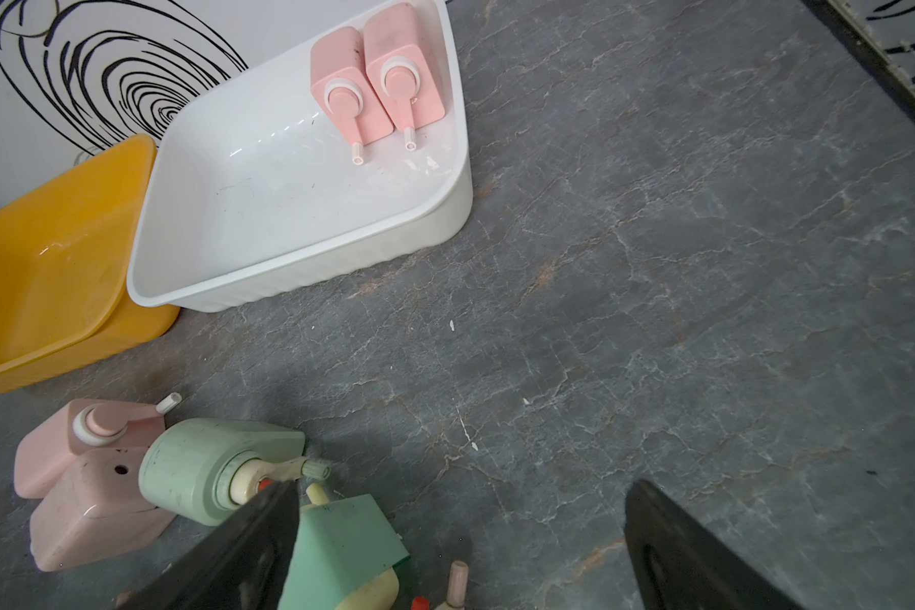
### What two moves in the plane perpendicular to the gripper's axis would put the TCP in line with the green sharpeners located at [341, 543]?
0.068 meters to the left, 0.113 meters down.

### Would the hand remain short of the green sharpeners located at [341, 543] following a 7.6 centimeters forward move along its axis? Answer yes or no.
No.

